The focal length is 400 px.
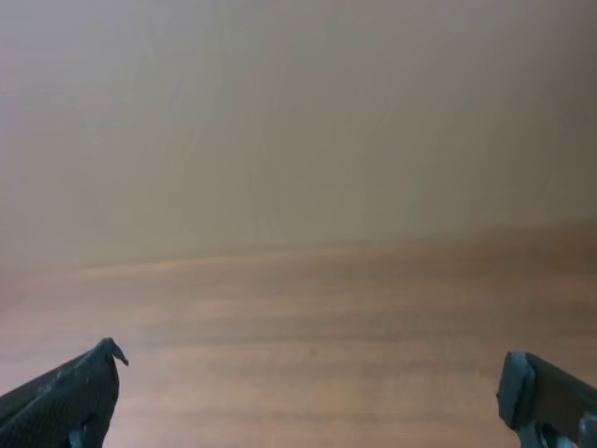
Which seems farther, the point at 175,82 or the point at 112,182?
the point at 112,182

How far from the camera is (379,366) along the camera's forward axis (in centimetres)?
38.1

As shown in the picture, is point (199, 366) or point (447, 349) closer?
point (447, 349)

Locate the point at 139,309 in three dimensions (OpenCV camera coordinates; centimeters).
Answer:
(-22.2, 12.0, 57.4)

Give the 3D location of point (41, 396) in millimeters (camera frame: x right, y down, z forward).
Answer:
(-44, 30, 71)

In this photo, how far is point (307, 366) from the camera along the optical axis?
1.313ft

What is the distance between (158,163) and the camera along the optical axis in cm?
64.6

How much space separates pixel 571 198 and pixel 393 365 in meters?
0.39

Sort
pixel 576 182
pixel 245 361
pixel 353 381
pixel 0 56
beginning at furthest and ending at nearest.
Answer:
pixel 0 56, pixel 576 182, pixel 245 361, pixel 353 381

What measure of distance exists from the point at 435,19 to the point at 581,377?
1.419 ft

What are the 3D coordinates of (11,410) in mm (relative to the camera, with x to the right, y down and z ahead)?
(-46, 30, 66)

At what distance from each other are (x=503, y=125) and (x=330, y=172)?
9.78 inches

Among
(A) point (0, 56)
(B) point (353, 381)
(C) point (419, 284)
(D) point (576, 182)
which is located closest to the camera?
(B) point (353, 381)

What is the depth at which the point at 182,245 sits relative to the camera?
2.288 ft

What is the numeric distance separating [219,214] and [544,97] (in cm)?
50.0

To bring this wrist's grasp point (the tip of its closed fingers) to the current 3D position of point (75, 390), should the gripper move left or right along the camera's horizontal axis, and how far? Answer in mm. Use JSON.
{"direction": "left", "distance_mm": 47}

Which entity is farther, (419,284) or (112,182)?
(112,182)

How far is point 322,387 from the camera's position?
371 millimetres

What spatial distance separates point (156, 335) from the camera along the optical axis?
0.51 meters

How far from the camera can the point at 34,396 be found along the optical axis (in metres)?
0.07

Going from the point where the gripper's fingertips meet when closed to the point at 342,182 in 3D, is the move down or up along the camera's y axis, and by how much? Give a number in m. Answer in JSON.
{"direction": "up", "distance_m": 0.098}

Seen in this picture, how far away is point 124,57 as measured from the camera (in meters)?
0.59

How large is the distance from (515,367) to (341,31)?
1.717ft

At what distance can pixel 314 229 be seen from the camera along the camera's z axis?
64.6 centimetres

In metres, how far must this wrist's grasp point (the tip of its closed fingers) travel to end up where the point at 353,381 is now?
0.30

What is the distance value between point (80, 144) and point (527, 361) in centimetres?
71.3

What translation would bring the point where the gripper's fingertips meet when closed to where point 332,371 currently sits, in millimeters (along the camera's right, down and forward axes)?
(30, 108, 293)
